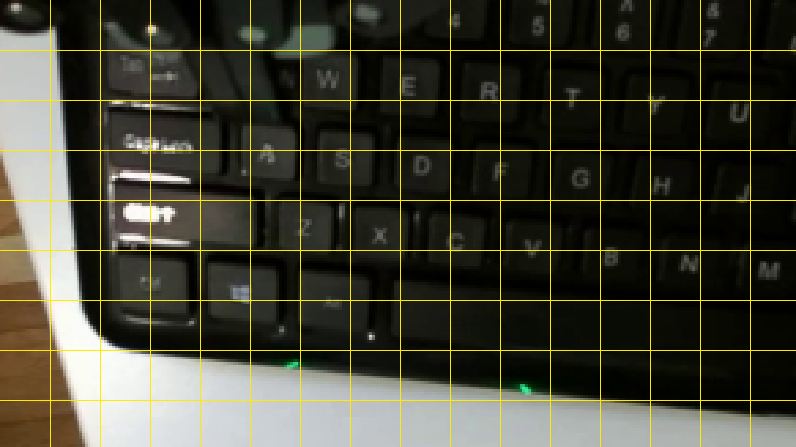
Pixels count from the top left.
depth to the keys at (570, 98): 19.0 cm
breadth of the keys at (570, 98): 1.4 cm
